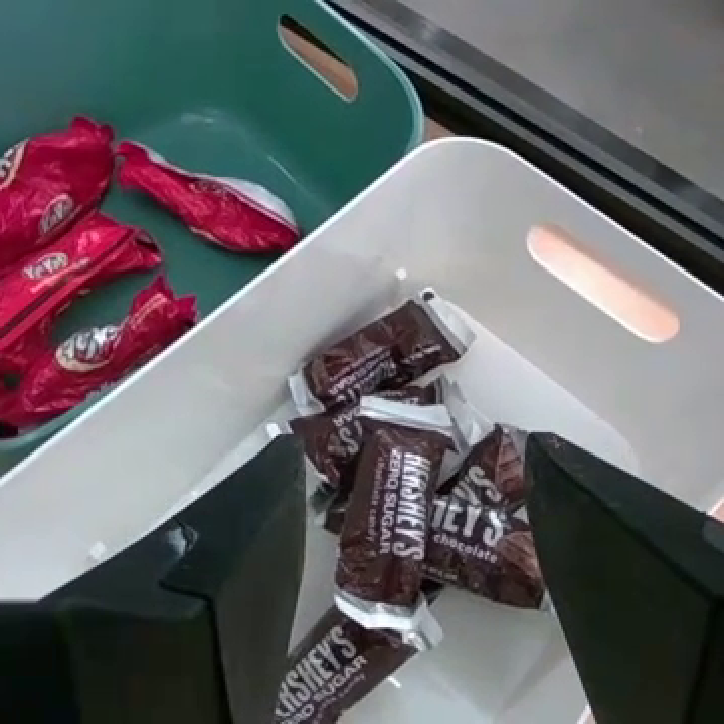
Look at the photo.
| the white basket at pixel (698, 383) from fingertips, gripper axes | 3.6 inches right / 0.9 inches down / 3.7 inches forward. |
